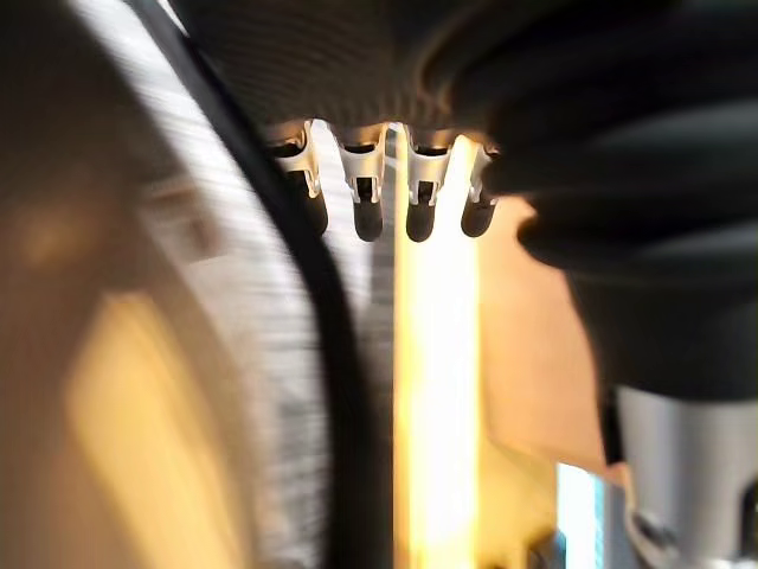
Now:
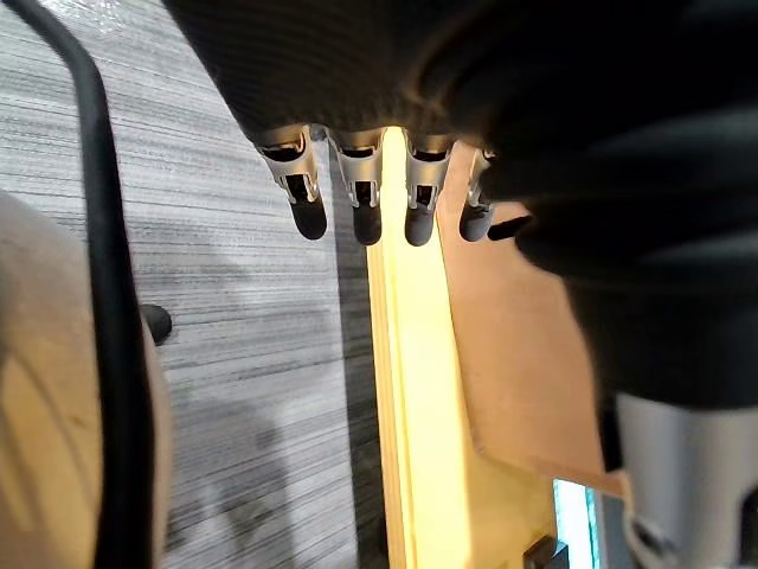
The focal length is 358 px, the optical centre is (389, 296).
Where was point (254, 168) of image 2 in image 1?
hidden
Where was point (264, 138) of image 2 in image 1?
on the gripper
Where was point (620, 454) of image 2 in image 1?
on the gripper
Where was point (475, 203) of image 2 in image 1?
on the gripper
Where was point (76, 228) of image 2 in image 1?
hidden
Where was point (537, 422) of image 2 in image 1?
[548, 410]
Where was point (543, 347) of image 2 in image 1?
[557, 337]
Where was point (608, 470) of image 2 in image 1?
on the gripper
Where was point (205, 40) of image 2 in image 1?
on the gripper
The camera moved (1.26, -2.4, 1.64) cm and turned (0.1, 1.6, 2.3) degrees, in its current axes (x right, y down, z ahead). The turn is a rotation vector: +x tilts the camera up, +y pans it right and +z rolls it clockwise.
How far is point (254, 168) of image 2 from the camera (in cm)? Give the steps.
In image 1: hidden, so can't triangulate
Estimated depth ≈ 62.4 cm
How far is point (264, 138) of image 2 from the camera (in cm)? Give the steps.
In image 1: it moves with the camera, so can't triangulate
Estimated depth ≈ 9.5 cm
